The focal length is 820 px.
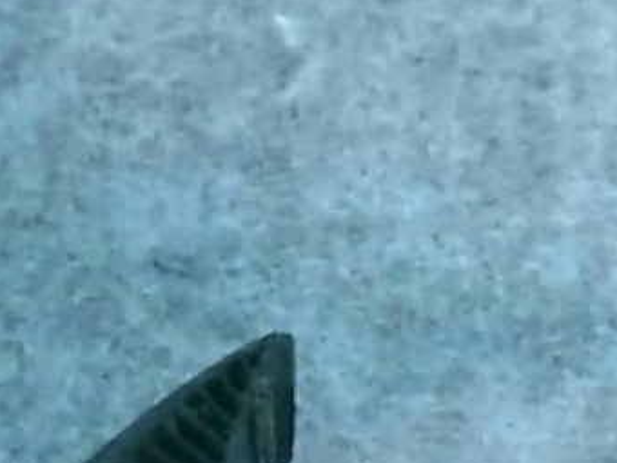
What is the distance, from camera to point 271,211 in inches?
4.89

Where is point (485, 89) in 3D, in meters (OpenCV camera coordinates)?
(0.027, -0.021, 0.122)

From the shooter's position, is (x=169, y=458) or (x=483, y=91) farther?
(x=483, y=91)

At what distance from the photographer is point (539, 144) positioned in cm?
12.3

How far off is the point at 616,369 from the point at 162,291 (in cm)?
7.1

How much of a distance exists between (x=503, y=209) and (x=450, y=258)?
11 millimetres

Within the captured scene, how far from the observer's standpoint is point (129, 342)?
4.98 inches

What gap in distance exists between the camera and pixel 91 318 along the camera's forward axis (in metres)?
0.126

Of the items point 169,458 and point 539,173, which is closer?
point 169,458

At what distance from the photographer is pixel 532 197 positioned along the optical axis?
0.123m

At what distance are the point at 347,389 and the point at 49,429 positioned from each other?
0.045 meters

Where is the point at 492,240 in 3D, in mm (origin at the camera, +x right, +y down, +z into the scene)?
(28, 1, 124)

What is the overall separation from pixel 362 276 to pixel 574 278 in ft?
0.108

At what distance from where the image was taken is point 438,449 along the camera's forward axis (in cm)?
12.7

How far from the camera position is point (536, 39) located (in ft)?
0.398

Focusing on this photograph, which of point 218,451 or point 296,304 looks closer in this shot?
point 218,451

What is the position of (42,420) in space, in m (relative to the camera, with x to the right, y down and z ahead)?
(-0.040, 0.028, 0.128)

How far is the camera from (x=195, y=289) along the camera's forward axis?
0.412 feet

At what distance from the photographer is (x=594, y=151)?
12.3 cm

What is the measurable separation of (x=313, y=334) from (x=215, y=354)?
0.050 ft

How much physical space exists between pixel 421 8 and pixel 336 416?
0.064m
